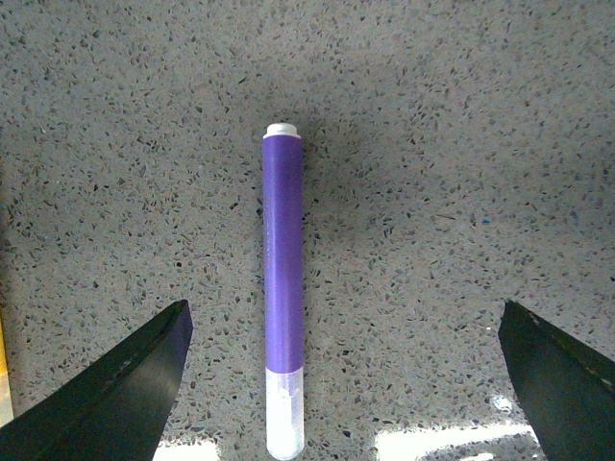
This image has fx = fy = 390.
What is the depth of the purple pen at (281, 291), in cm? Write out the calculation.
Physical size ≈ 1.5 cm
Edges: (265, 291), (302, 291)
Size in the image = 302 - 265 = 37 px
Distance = focal length × physical size / size in the image = 390 × 1.5 / 37 = 15.8 cm
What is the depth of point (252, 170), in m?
0.161
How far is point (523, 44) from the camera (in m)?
0.163
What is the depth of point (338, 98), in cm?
16.1
